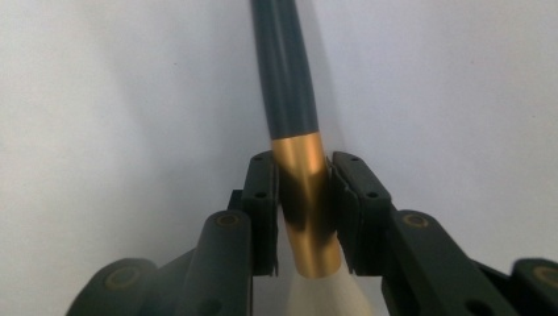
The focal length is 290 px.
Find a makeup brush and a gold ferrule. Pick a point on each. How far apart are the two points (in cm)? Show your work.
Makeup brush: pixel (327, 292), depth ≈ 11.7 cm
Gold ferrule: pixel (299, 154), depth ≈ 8.4 cm
Offset in the image plane ≈ 5.8 cm
Depth offset = 11.7 - 8.4 = 3.3 cm
Distance = sqrt(offset in the image plane^2 + depth offset^2) = sqrt(5.8^2 + 3.3^2) = 6.7 cm
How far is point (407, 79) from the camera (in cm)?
10.1
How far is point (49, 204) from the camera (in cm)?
11.3
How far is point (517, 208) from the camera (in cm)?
10.9
